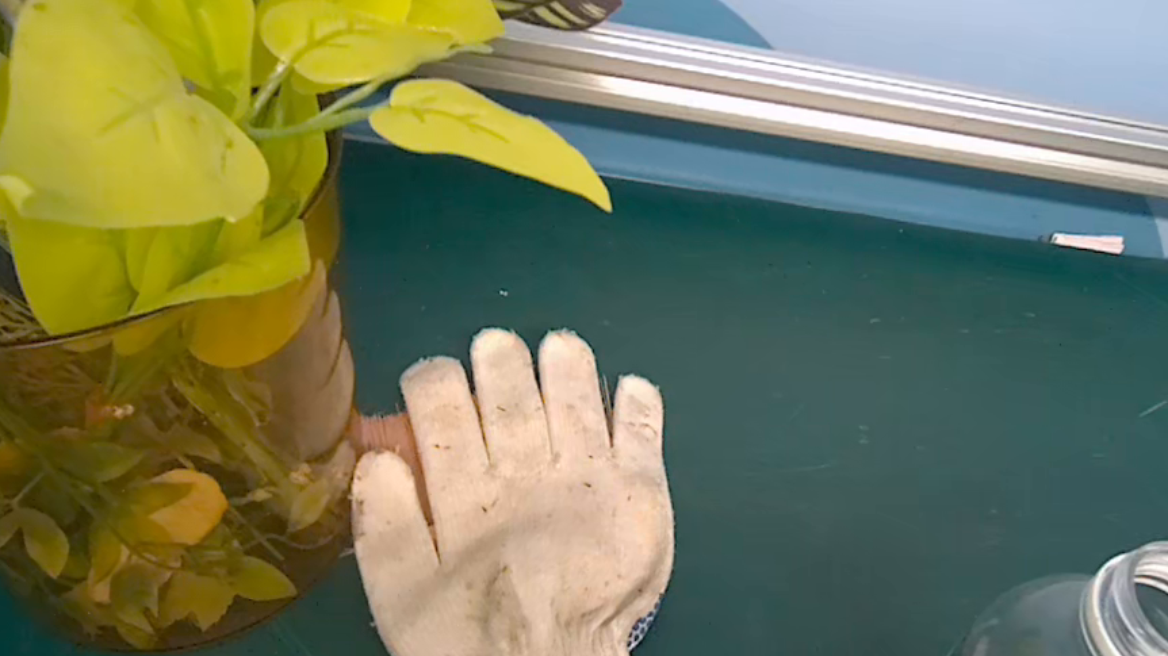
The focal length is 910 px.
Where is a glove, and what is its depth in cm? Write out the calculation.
Pixel: (517, 587)
Edge pixels: (362, 578), (671, 566)
Size in the image = √((671 − 362)² + (578 − 566)²) = 309 px
Physical size ≈ 12.0 cm
Distance = focal length × physical size ÷ size in the image = 910 × 12.0 ÷ 309 = 35.3 cm
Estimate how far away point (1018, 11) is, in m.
0.50
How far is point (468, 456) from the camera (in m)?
0.39
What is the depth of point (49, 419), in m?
0.26
